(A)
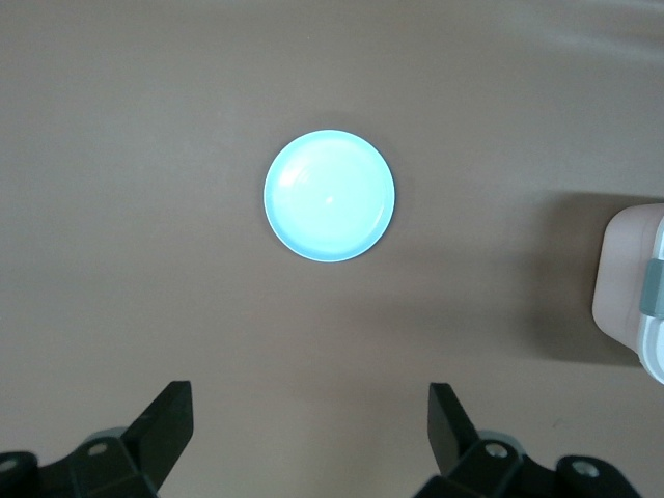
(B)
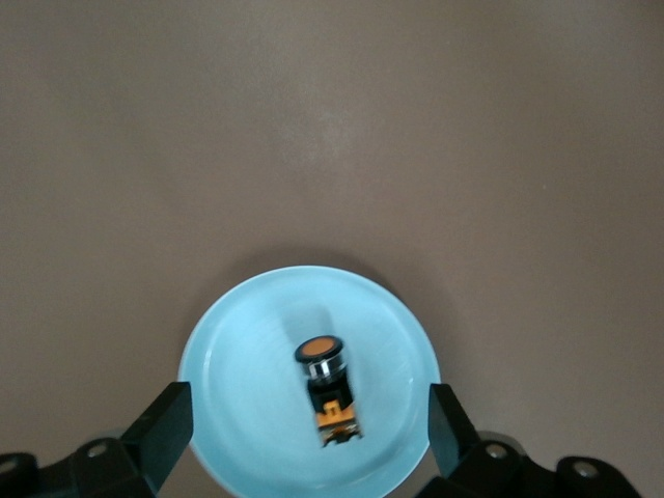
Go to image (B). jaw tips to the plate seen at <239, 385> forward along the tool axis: 131 mm
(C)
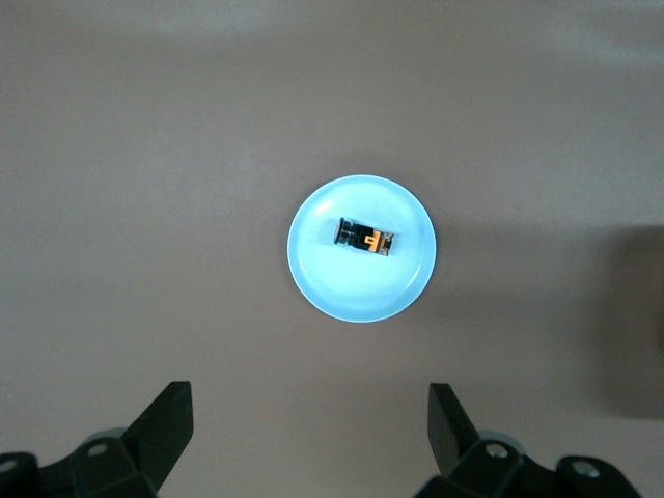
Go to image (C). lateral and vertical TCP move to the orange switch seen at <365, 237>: right: 46 mm, up: 54 mm
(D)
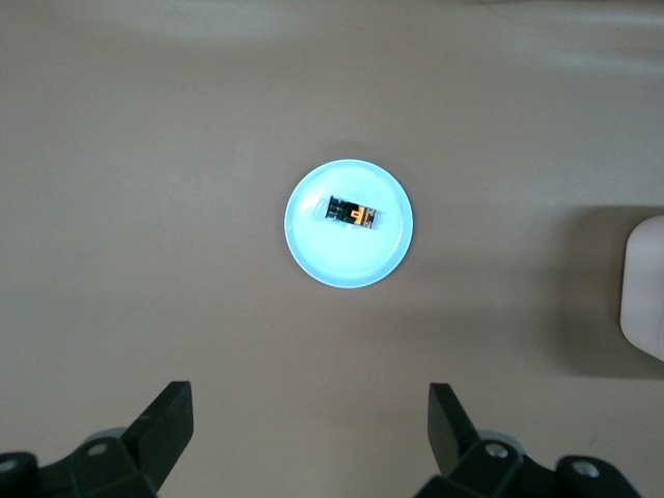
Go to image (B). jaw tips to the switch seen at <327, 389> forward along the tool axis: 97 mm
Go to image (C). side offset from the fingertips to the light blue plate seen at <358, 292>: right: 40 mm
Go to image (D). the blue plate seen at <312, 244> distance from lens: 602 mm
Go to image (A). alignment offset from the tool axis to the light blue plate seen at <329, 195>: right: 1 mm, up: 109 mm
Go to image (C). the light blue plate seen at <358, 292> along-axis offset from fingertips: 362 mm
